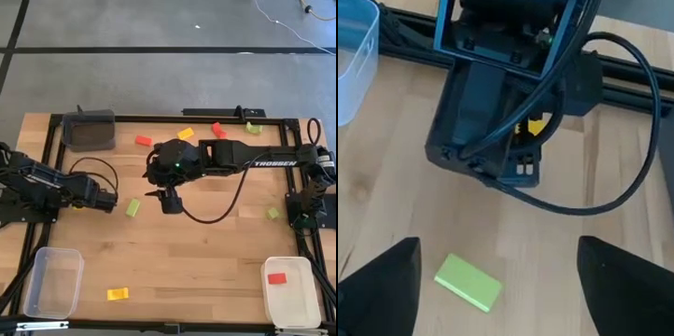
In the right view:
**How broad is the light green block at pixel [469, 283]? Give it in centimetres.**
Looks like 3.1 cm.

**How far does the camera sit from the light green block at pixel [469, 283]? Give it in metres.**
About 0.351 m from the camera.

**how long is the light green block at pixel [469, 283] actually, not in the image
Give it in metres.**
About 0.062 m.

